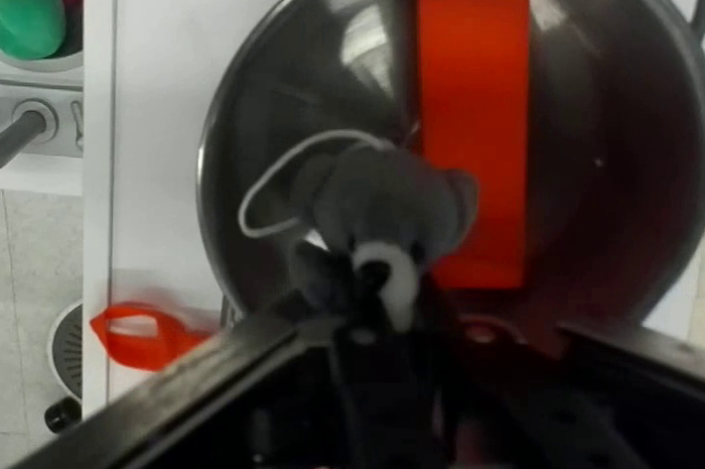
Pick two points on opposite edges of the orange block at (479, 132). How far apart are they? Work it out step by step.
Real span ≈ 2.9 cm
Edge pixels: (420, 132), (527, 132)
Span in pixels = 527 - 420 = 107 px
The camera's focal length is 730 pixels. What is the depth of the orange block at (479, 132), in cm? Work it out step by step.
Depth = focal length × real span / span in pixels = 730 × 2.9 / 107 = 19.8 cm
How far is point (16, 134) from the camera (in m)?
0.541
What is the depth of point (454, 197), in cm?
16.0
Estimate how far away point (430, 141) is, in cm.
19.9
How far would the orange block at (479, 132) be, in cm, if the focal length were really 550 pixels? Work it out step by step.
Depth = focal length × real span / span in pixels = 550 × 2.9 / 107 = 14.9 cm
